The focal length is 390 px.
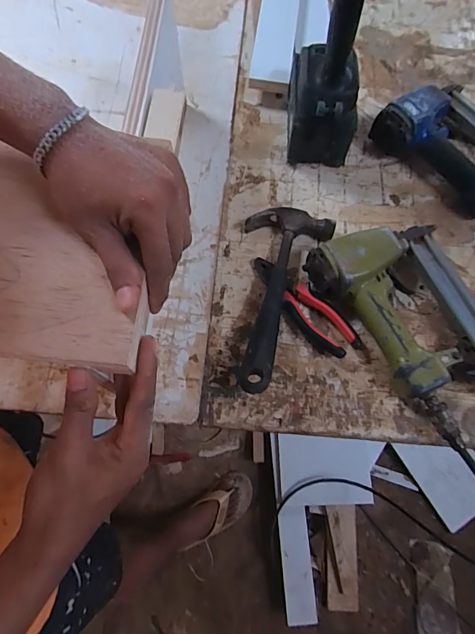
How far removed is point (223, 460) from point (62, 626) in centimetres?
72.1

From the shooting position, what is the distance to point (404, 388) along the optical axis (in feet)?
1.43

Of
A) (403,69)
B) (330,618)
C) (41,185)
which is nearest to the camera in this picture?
(41,185)

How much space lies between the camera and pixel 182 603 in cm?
105.1

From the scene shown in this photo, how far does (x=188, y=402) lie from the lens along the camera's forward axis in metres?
0.44

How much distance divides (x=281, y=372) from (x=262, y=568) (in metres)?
0.88

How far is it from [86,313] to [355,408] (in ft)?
1.01

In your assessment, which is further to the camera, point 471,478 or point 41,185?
point 471,478

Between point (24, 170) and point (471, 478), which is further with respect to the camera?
point (471, 478)

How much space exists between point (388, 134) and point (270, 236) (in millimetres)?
222

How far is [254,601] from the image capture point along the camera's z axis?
3.385 ft

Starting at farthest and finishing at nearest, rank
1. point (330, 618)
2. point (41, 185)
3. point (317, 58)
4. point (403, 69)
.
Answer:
point (330, 618), point (403, 69), point (317, 58), point (41, 185)

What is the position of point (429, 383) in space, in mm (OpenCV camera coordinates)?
(198, 69, 401)

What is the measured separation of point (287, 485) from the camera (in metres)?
1.03

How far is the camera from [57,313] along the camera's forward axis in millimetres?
277

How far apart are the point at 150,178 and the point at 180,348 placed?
0.23m

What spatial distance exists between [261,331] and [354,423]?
0.14 m

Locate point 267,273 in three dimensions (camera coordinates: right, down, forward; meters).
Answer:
(0.039, -0.056, 0.496)

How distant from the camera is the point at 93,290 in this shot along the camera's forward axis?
0.933ft

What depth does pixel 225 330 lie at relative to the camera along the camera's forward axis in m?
0.47

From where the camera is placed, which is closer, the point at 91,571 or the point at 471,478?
the point at 91,571

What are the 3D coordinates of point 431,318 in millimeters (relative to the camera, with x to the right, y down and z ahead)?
(238, 2, 477)

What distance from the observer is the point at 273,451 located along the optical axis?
3.579 feet
